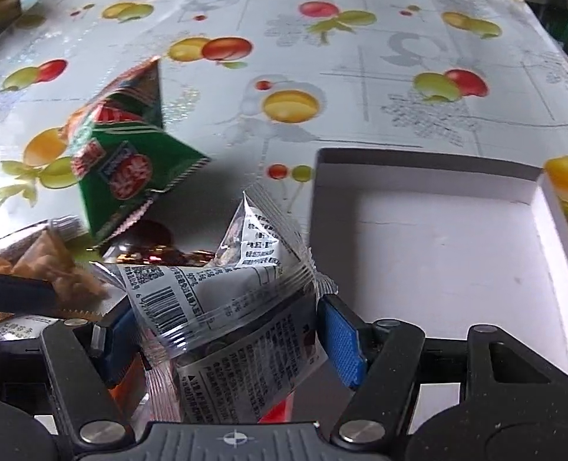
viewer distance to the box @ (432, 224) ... 32.3 centimeters.
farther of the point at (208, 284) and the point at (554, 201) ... The point at (554, 201).
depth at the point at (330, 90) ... 43.3 centimeters.
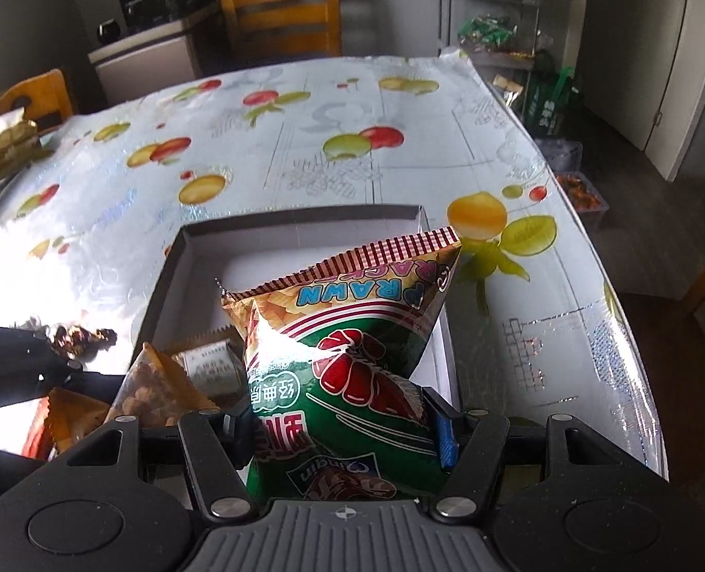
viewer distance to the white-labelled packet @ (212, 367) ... 20.6 centimeters.
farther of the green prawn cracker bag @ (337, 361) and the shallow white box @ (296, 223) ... The shallow white box.
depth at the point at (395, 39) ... 125.7 centimeters.
